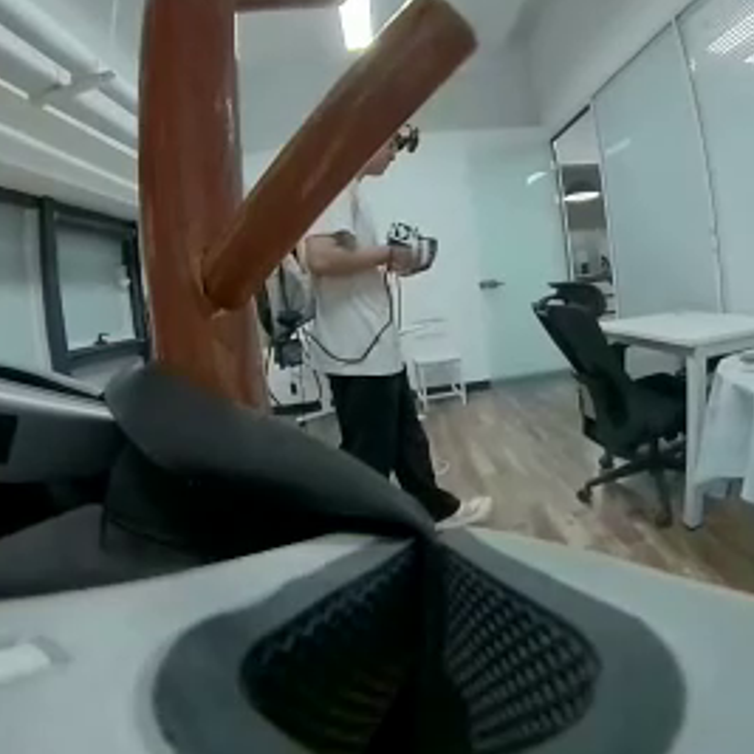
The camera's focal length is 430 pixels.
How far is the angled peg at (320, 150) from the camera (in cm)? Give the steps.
True span ≈ 1.6 cm
Edges: (299, 131), (351, 179)
Span in the image = √((351 - 299)² + (179 - 131)²) = 71 px
Depth = focal length · true span / span in the image = 430 · 1.6 / 71 = 9.7 cm
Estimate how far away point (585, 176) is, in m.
3.954
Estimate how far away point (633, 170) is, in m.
2.640
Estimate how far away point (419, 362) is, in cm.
378.4
